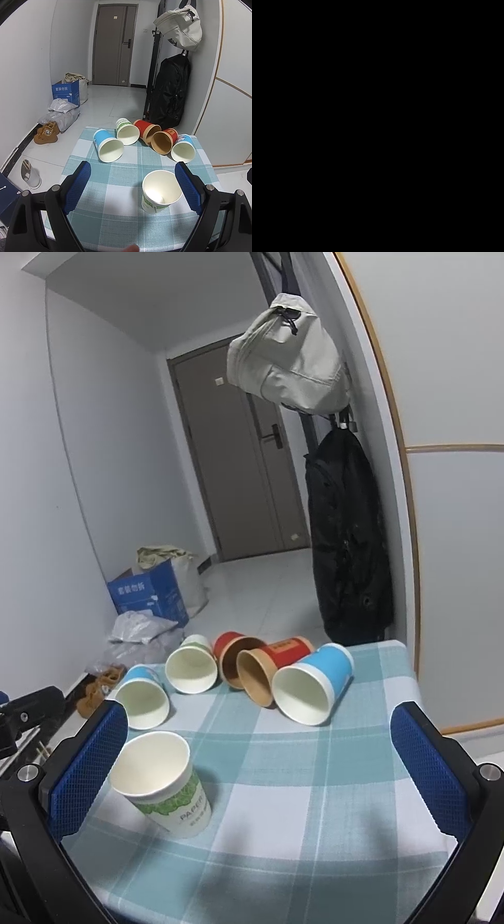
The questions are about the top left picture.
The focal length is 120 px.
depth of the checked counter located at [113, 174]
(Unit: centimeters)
~27.9 cm
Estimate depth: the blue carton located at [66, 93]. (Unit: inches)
~49.1 in
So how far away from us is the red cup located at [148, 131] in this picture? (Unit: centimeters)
~35.1 cm
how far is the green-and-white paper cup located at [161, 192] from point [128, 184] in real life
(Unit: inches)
~3.2 in
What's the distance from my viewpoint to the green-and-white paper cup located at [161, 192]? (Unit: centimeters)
~20.6 cm
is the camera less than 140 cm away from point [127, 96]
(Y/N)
N
